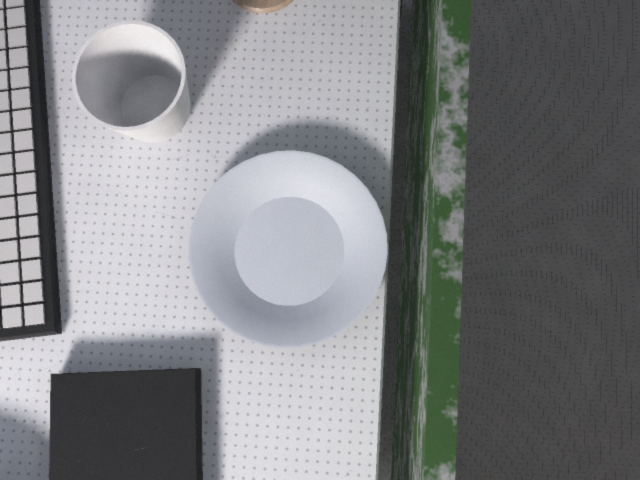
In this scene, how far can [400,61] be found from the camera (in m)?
1.474

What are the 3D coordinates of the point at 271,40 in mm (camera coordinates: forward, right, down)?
(764, -43, -177)

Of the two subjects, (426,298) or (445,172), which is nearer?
(445,172)

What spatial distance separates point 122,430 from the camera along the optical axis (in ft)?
2.279

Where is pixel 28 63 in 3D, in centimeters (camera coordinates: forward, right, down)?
(75.9, -25.7, -15.6)

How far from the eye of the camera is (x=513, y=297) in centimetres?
139.9

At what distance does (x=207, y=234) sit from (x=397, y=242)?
0.735 meters

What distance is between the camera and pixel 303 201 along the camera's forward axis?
73.5 cm

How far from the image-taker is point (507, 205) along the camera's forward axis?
1.423m

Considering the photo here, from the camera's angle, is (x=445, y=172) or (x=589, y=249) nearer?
(x=445, y=172)

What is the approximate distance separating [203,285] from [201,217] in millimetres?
57

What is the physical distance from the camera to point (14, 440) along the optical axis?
721 mm

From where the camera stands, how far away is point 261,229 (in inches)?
28.87

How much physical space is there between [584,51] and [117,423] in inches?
42.61

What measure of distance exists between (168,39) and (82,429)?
12.62 inches

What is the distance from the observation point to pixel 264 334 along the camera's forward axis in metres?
0.705

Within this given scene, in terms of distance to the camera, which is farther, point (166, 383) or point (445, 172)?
point (166, 383)

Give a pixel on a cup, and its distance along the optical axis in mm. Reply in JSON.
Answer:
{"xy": [133, 81], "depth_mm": 760}
